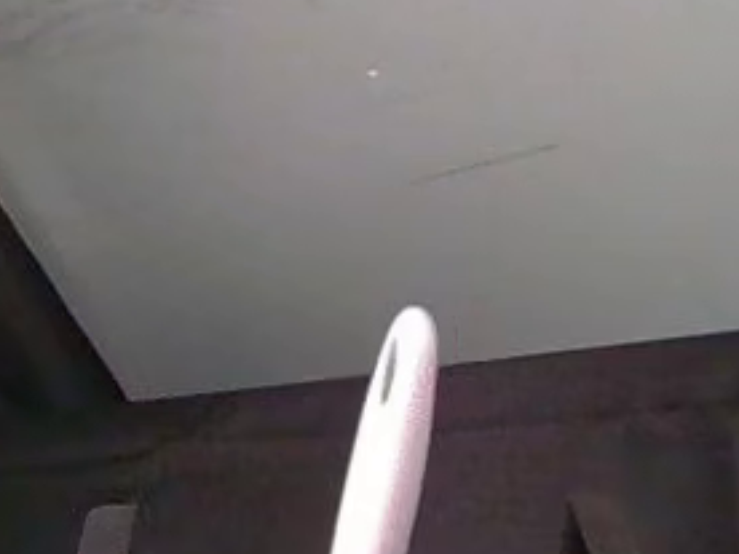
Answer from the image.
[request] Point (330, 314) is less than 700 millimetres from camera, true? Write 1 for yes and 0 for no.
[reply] 0
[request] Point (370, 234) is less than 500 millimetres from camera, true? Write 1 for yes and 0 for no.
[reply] 0
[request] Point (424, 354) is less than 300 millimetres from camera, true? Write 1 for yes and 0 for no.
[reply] 1
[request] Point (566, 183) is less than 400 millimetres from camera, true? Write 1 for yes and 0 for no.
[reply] 0
